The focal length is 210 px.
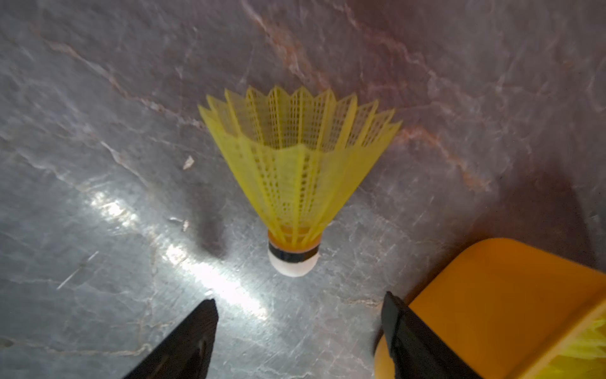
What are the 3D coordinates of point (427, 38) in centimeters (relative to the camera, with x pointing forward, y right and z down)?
(10.9, 6.5, -7.2)

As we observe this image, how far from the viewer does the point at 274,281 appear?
0.126 meters

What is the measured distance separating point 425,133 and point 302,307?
124 mm

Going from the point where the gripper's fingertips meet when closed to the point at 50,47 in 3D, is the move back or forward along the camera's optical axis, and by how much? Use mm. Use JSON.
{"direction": "back", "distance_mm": 19}

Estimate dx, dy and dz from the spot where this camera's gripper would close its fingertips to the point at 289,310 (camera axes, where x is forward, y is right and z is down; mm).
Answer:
(39, -7, 22)

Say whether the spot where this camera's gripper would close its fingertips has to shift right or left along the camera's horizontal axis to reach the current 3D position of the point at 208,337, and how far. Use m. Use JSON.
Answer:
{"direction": "left", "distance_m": 0.038}

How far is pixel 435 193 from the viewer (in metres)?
0.137

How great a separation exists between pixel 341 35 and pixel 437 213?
0.118m

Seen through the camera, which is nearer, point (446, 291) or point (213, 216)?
point (213, 216)

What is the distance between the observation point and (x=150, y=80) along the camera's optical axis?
0.086m

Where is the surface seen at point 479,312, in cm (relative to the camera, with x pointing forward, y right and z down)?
(11.8, 9.9, 6.4)

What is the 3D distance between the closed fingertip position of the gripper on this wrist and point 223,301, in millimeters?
52

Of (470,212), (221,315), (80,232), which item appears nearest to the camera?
(80,232)

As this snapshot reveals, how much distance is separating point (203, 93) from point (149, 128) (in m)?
0.026

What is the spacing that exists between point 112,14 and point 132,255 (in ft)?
0.308

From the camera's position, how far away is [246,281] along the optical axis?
0.121 metres

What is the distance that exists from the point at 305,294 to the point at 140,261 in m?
0.091

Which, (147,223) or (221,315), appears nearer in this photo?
(147,223)

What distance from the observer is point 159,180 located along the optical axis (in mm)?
96

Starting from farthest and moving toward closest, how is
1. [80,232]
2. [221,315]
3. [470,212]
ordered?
[470,212] → [221,315] → [80,232]

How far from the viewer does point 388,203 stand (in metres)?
0.131

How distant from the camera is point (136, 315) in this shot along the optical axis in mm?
111

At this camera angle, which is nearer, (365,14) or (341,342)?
(365,14)

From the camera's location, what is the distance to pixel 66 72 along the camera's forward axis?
0.079 metres

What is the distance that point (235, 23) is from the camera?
0.088 meters

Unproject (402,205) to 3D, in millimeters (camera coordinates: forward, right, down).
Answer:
(133, 64, 10)

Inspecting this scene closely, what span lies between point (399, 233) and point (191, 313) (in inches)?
4.81
